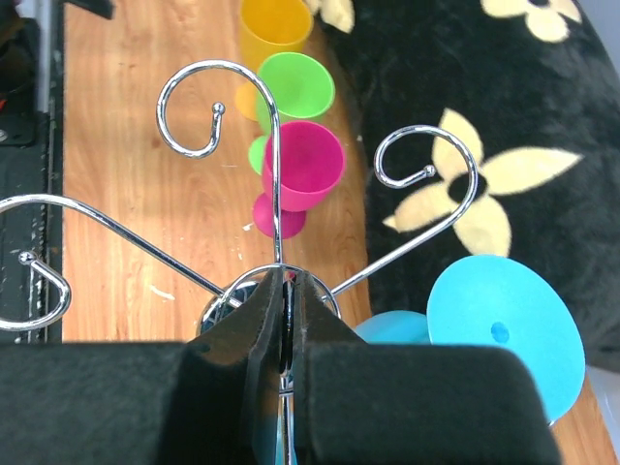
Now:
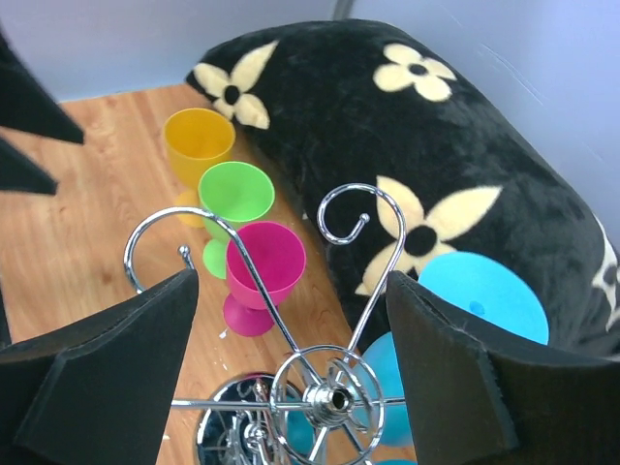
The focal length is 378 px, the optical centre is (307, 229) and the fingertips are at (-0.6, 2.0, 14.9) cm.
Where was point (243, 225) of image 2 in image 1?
[292, 120]
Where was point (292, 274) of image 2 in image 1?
[325, 182]
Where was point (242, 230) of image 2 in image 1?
[289, 124]
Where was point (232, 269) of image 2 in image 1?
[268, 161]
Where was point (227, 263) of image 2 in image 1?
[265, 155]
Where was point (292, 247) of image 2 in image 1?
[333, 155]
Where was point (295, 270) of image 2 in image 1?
[330, 179]
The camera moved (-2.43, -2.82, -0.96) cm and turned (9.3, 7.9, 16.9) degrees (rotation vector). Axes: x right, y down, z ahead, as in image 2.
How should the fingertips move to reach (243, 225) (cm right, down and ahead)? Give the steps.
In image 1: (292, 120)
Lens distortion: small
With the camera's turn undone = (292, 120) rotated by (-9.3, -7.9, -16.9) degrees = (219, 198)
Parallax in y = 198 - 225 = -27 px
Pixels from centre = 198 - 229 = -31 px
Depth = (focal length * move down - pixels from centre * move ahead) / parallax = (378 * (-2.82) - (-31) * (-0.96)) / (-27) = (-1065.96 - 29.76) / (-27) = -1095.72 / (-27) = 40.6 cm
Right of the camera = (x - centre x) * depth / focal length = (243 - 307) * 40.6 / 378 = -6.9 cm
Down from the camera = (y - centre y) * depth / focal length = (225 - 229) * 40.6 / 378 = -0.4 cm
From the fingertips = (right, down, depth) - fingertips = (-6.9, -0.4, 40.6) - (-0.6, 2.0, 14.9) = (-6.3, -2.4, 25.7) cm
Between the fingers? no
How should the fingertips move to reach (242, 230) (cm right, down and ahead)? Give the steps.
In image 1: (289, 124)
Lens distortion: small
With the camera's turn undone = (289, 124) rotated by (-9.3, -7.9, -16.9) degrees = (217, 203)
Parallax in y = 203 - 230 = -27 px
Pixels from centre = 203 - 229 = -26 px
Depth = (focal length * move down - pixels from centre * move ahead) / parallax = (378 * (-2.82) - (-26) * (-0.96)) / (-27) = (-1065.96 - 24.96) / (-27) = -1090.92 / (-27) = 40.4 cm
Right of the camera = (x - centre x) * depth / focal length = (242 - 307) * 40.4 / 378 = -6.9 cm
Down from the camera = (y - centre y) * depth / focal length = (230 - 229) * 40.4 / 378 = 0.1 cm
From the fingertips = (right, down, depth) - fingertips = (-6.9, 0.1, 40.4) - (-0.6, 2.0, 14.9) = (-6.3, -1.9, 25.5) cm
Between the fingers? no
